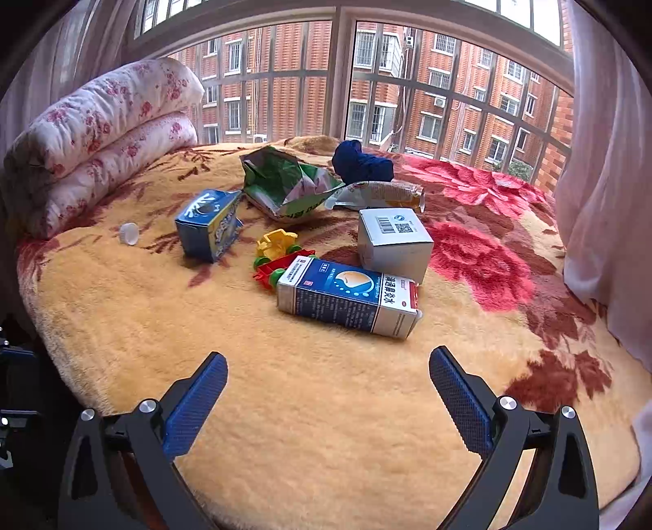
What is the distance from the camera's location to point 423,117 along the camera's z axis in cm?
56.2

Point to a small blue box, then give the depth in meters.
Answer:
(208, 224), 0.231 meters

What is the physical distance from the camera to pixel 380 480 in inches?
4.24

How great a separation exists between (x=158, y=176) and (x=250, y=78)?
1.648 feet

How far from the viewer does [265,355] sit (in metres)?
0.168

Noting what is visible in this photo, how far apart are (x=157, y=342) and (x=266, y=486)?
12.8cm

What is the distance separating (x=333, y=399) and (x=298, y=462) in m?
0.048

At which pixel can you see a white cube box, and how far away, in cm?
(394, 242), 21.6 cm

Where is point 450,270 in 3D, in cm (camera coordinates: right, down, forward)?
(14.9, -1.6, 28.0)

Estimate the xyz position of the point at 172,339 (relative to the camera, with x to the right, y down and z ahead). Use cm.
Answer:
(-11.7, 4.2, 16.0)

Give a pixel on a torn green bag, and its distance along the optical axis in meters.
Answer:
[285, 185], 0.333 meters

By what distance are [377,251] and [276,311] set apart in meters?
0.102

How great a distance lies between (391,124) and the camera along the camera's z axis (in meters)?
0.606

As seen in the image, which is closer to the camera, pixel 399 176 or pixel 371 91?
pixel 399 176

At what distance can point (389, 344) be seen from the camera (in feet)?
0.633

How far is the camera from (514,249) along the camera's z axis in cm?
32.6

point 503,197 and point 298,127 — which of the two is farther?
point 298,127

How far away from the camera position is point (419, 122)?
577 mm

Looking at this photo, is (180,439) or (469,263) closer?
(180,439)

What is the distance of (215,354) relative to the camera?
102mm
